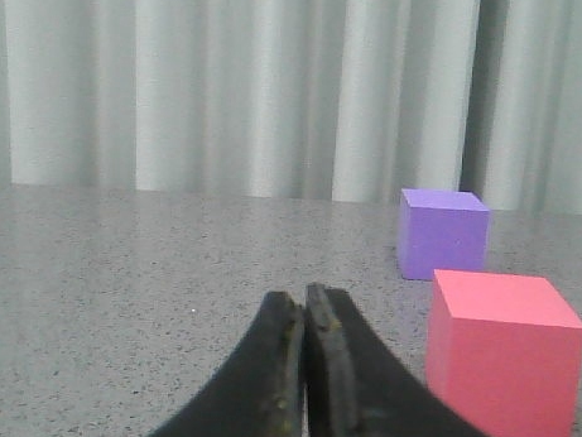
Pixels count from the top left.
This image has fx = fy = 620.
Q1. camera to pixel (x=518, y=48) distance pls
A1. Pixel (x=518, y=48) sits about 664 mm away.

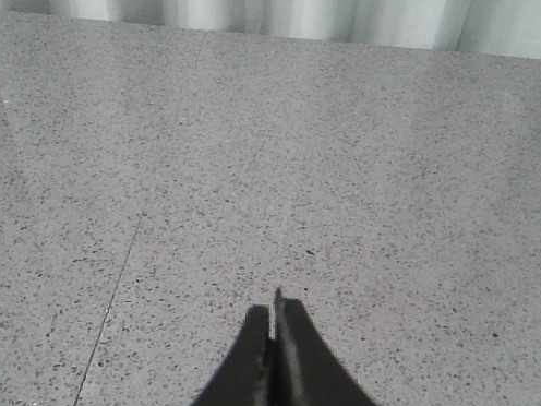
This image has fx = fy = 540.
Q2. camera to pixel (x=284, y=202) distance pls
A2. Pixel (x=284, y=202) sits about 414 mm away.

